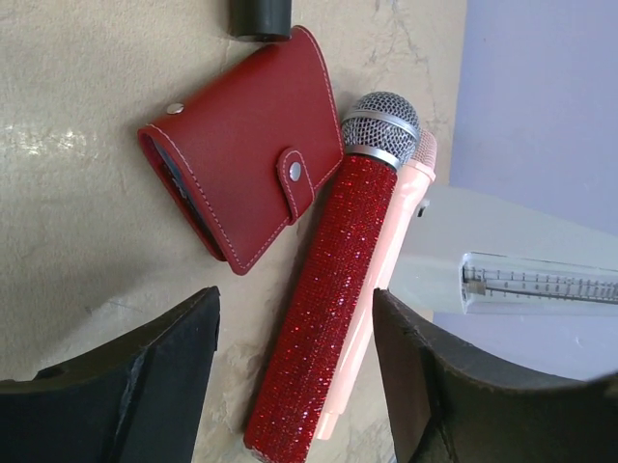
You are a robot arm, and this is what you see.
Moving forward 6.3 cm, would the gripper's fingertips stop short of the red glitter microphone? no
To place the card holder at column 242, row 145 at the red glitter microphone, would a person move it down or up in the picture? down
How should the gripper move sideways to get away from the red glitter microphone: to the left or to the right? left
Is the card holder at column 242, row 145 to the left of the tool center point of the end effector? yes
